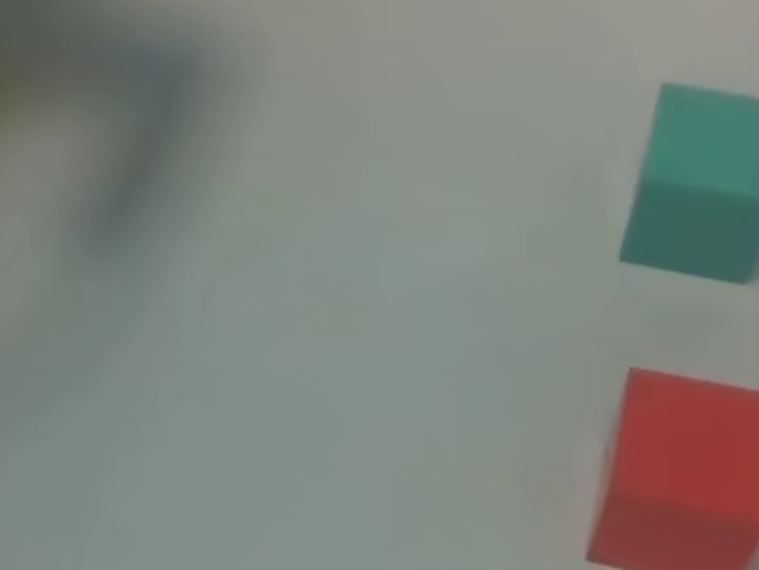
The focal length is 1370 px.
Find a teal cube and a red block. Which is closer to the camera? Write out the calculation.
Teal cube: pixel (709, 194), depth: about 40.6 cm
Red block: pixel (689, 491), depth: about 34.7 cm
Comparison: 34.7 < 40.6
Closer to the camera: red block
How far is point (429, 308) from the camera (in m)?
0.43
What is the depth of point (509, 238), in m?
0.44
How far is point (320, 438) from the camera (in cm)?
39.9
